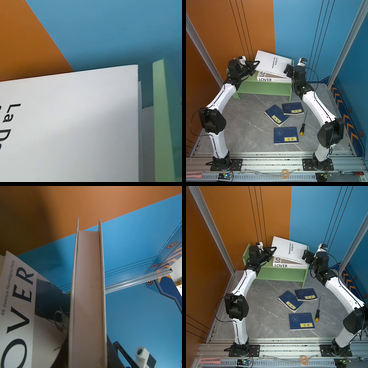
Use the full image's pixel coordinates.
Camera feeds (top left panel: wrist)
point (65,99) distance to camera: 24cm
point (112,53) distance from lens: 36cm
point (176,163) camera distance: 15cm
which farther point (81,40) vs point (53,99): Point (81,40)
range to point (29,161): 22cm
